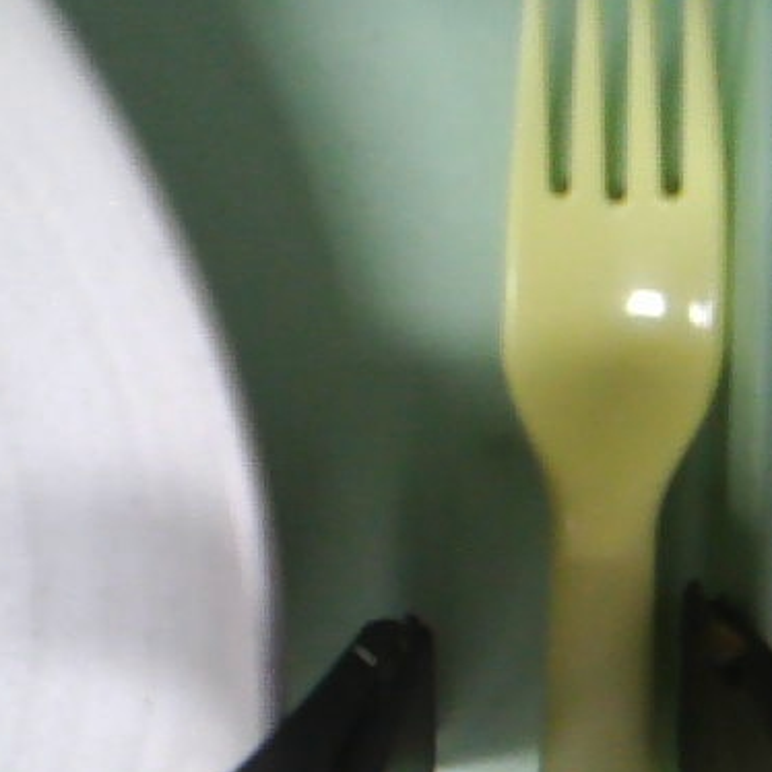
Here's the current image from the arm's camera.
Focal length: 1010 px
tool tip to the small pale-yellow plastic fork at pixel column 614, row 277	4.8 cm
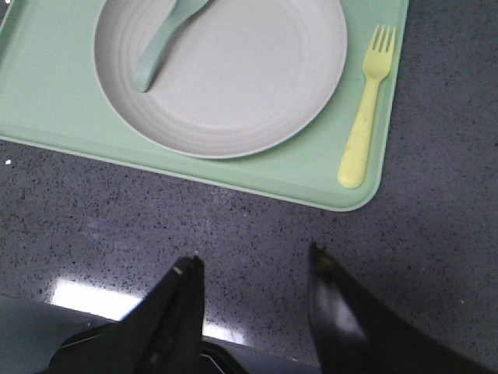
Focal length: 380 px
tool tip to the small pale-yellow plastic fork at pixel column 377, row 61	30.5 cm
